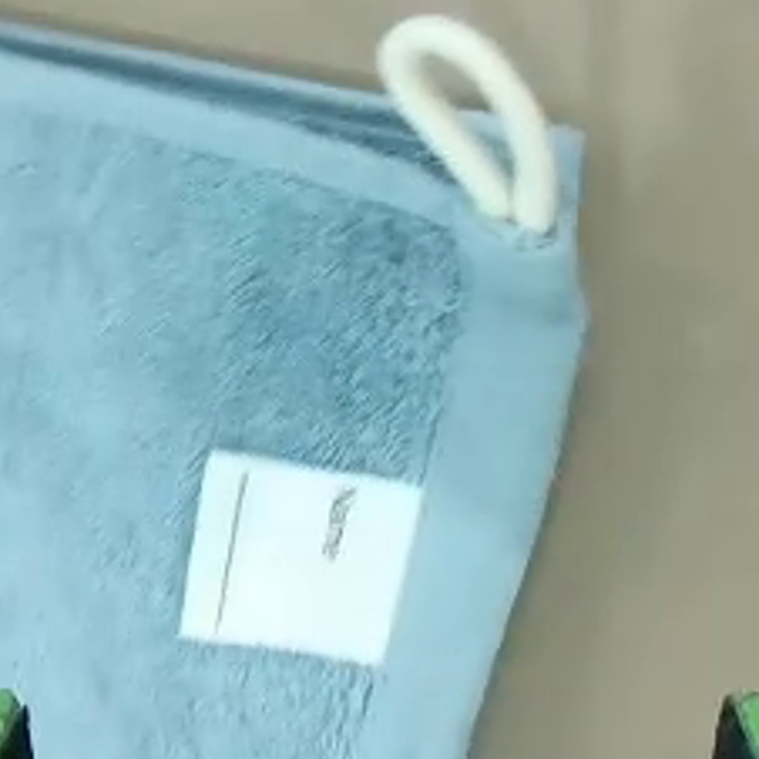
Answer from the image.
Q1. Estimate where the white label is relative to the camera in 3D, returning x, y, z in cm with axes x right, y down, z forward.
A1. (-1.5, 3.4, 19.6)

